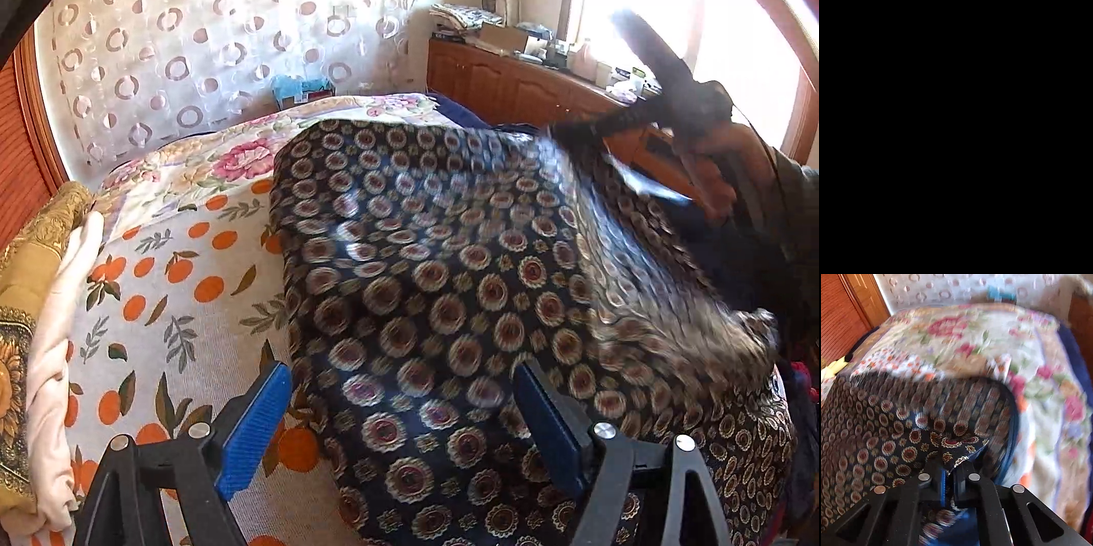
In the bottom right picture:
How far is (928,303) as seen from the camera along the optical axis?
1458 millimetres

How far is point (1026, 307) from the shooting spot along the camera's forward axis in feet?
3.821

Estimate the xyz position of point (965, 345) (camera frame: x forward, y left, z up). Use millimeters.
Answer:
(624, -41, 294)

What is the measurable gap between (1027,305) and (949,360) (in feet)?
4.456

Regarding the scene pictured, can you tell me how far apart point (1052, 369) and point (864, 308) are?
4.510 feet

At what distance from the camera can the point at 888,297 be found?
139.8 centimetres

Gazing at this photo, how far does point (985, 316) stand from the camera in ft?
2.490

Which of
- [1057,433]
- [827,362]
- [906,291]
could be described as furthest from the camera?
[906,291]

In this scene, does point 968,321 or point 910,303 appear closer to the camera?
point 968,321

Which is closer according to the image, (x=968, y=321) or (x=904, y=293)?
(x=968, y=321)

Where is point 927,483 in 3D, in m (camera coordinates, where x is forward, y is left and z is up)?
(0.075, 0.017, -0.043)

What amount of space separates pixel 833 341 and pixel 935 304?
1.328m

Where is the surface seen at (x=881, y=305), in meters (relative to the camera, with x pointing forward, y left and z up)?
(1.441, 1.034, 1.489)

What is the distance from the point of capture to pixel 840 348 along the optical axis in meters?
0.716

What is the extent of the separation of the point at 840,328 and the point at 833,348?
16.0 centimetres

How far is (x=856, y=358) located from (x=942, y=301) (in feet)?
4.501

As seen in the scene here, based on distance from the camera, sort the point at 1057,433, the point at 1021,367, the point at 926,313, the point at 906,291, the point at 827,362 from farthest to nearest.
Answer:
1. the point at 906,291
2. the point at 926,313
3. the point at 827,362
4. the point at 1021,367
5. the point at 1057,433

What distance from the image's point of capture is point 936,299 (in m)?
1.402

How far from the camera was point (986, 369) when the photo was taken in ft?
1.757

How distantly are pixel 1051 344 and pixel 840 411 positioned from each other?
88.5 centimetres

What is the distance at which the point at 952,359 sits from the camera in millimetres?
585

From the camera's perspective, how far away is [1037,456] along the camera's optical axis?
1.159 ft

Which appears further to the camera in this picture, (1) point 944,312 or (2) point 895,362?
(1) point 944,312
